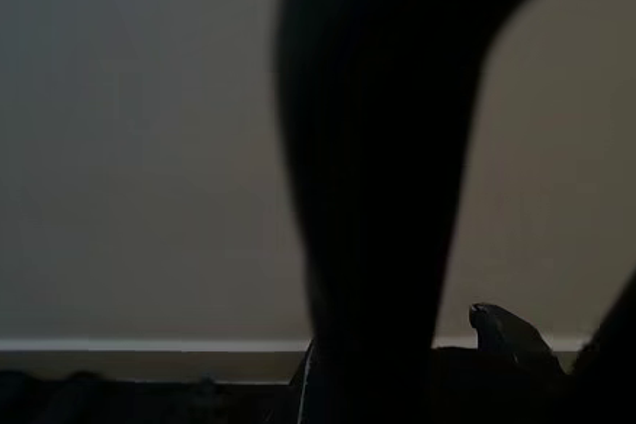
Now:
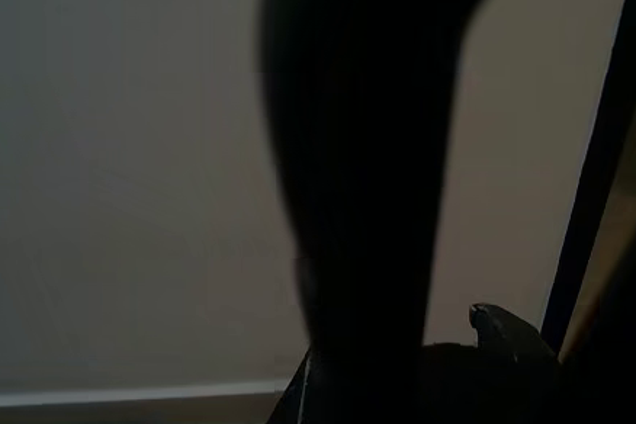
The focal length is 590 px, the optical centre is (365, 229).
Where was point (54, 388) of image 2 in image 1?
[155, 335]
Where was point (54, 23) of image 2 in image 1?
out of view
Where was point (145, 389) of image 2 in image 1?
[244, 340]
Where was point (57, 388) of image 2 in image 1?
[158, 335]
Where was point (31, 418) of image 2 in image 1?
[132, 364]
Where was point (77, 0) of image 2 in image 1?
out of view
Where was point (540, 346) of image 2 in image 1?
on the gripper
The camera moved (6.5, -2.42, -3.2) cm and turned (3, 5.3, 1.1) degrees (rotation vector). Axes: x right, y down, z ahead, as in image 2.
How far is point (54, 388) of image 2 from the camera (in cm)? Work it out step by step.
Same point in image 1: (155, 335)
Lens distortion: small
Corrected for the turn = (155, 335) rotated by (-3, -5.3, -1.1) degrees = (91, 377)
Shift in x = 91 - 54 = 37 px
Pixels from centre = 91 - 365 = -274 px
Depth = (focal length * move right - pixels from centre * move ahead) / shift = (590 * 6.5 - (-274) * (-3.2)) / 37 = (3835 - 876.8) / 37 = 2958.2 / 37 = 80.0 cm
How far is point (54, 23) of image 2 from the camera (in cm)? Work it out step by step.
Same point in image 1: out of view, so can't triangulate
Depth by eye ~ 45.3 cm
